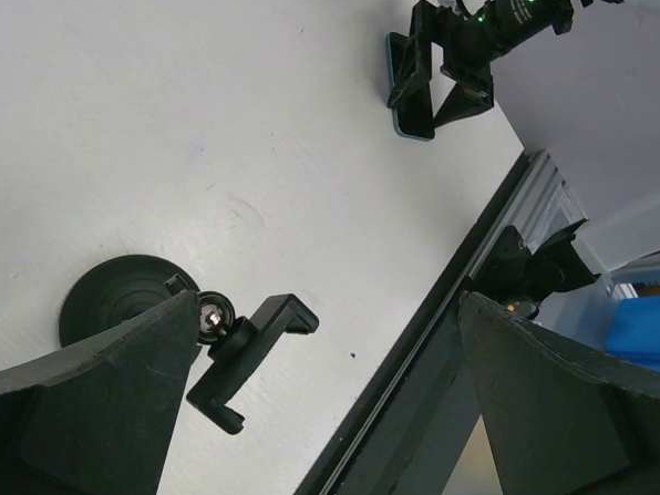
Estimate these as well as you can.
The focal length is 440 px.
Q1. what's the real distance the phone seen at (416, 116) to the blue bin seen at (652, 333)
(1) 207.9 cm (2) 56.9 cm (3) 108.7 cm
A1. (2)

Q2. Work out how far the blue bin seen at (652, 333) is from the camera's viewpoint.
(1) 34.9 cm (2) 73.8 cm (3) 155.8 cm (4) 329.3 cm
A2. (2)

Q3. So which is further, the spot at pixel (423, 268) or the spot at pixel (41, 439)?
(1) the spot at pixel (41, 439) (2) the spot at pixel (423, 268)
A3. (2)

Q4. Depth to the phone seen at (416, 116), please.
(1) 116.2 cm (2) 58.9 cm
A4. (2)

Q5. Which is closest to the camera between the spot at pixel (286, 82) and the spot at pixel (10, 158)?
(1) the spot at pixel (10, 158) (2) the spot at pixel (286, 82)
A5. (1)

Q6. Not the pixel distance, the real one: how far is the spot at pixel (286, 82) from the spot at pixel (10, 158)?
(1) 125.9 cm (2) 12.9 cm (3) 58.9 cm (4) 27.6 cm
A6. (4)

